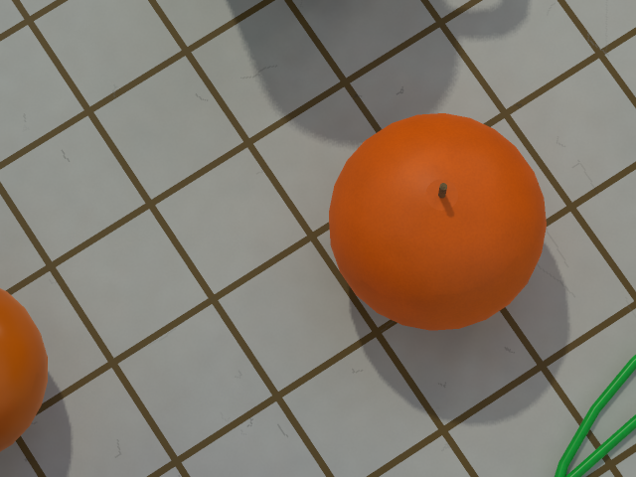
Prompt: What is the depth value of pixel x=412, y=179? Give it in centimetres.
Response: 74.4cm

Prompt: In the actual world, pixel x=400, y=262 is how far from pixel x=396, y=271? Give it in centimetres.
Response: 0.4cm

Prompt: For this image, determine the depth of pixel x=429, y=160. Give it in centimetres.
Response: 74.6cm

